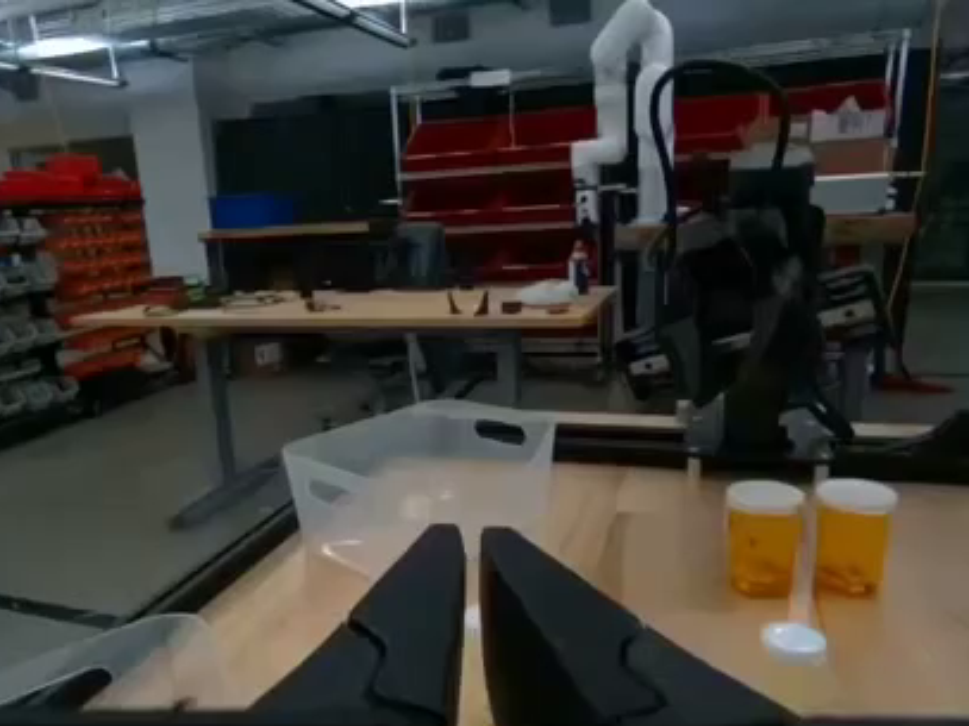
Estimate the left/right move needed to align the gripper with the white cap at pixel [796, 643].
Right by 21.3 centimeters

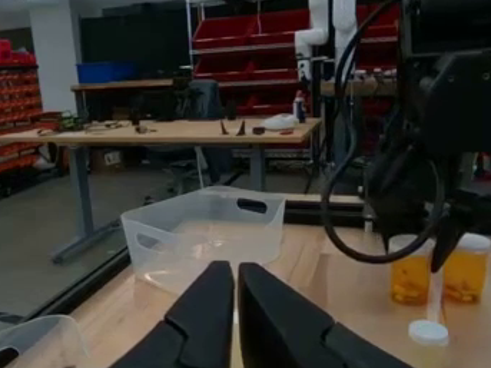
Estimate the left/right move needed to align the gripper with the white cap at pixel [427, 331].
Right by 15.9 centimeters

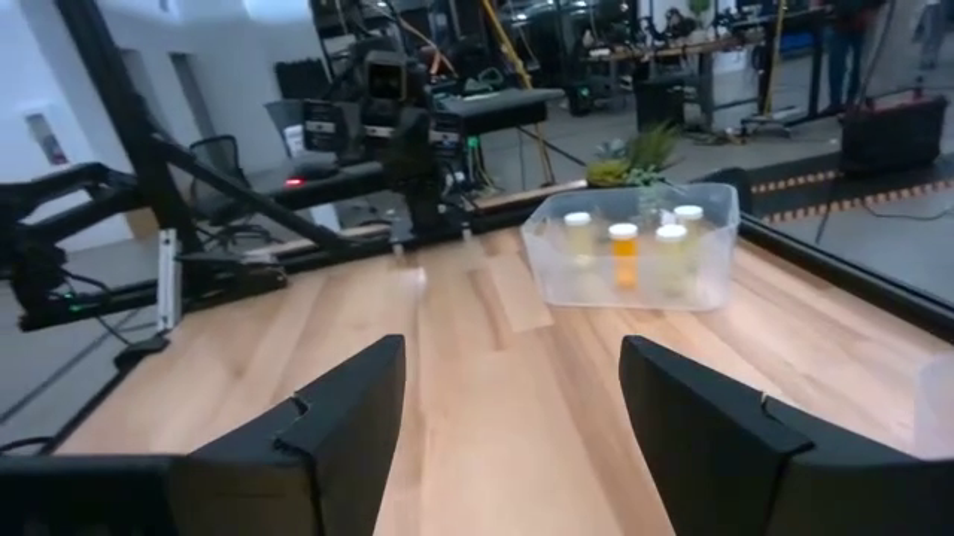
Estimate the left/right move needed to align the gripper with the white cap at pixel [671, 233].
Right by 17.2 centimeters

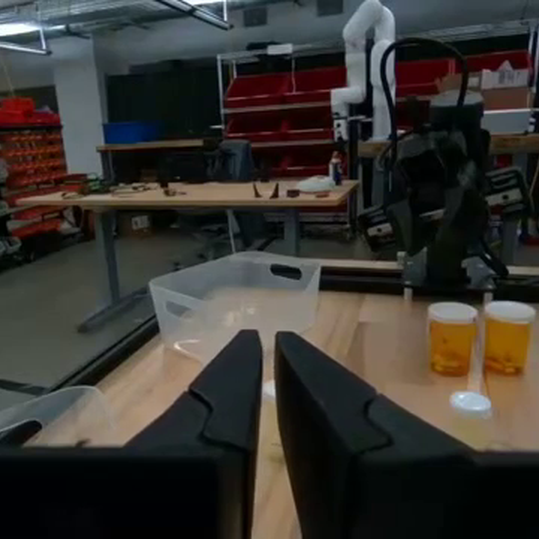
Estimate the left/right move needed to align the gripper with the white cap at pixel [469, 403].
Right by 21.1 centimeters

